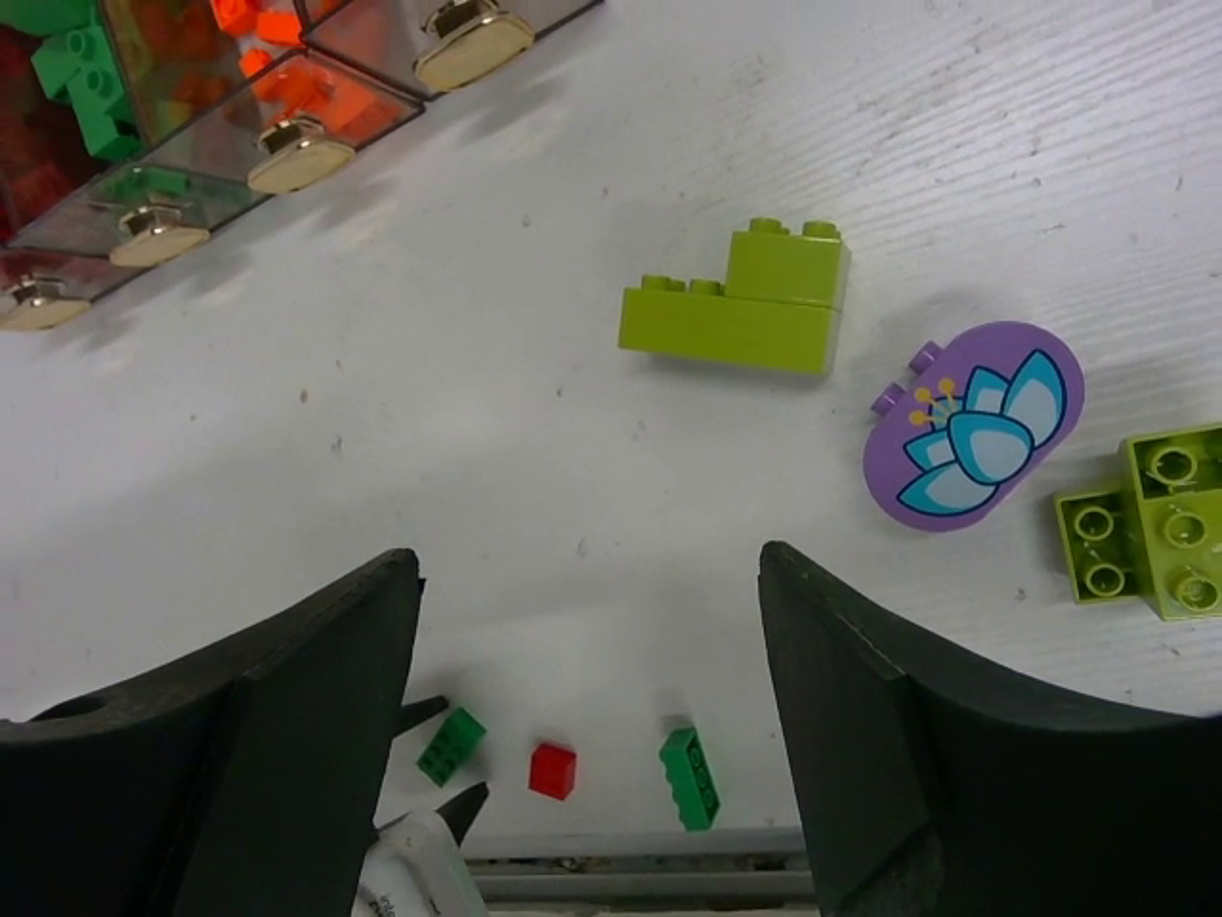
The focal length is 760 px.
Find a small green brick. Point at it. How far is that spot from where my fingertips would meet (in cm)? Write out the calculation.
Where the fingertips would meet: at (588, 561), depth ≈ 14.9 cm
Small green brick: at (690, 778), depth ≈ 27.0 cm
Forward = object depth - fingertip depth = 27.0 - 14.9 = 12.1 cm
Right of the fingertips ≈ 3.2 cm
Down from the fingertips ≈ 9.3 cm
Straight-line distance = sqrt(forward^2 + right^2 + down^2) = sqrt(12.1^2 + 3.2^2 + 9.3^2) = 15.6 cm
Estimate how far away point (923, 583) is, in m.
0.244
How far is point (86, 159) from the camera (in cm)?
32.5
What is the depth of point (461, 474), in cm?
30.4
